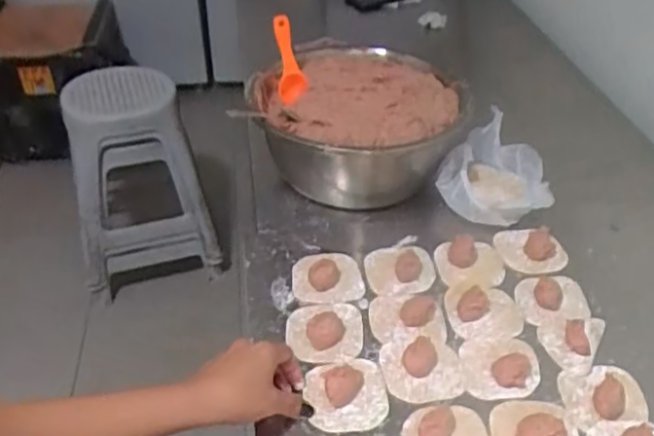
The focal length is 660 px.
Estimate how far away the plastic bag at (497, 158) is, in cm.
84.6
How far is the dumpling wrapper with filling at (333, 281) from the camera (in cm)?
73.8
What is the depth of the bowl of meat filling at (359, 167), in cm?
90.1
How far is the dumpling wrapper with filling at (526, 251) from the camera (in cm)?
78.9
